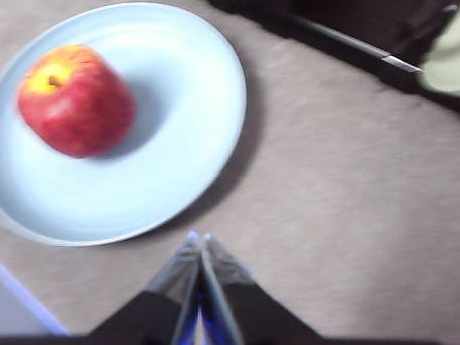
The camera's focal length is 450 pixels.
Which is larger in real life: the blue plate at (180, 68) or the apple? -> blue plate
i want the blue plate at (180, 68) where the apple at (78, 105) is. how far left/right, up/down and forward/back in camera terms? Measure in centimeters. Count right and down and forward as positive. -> -6.0, +3.8, -7.1
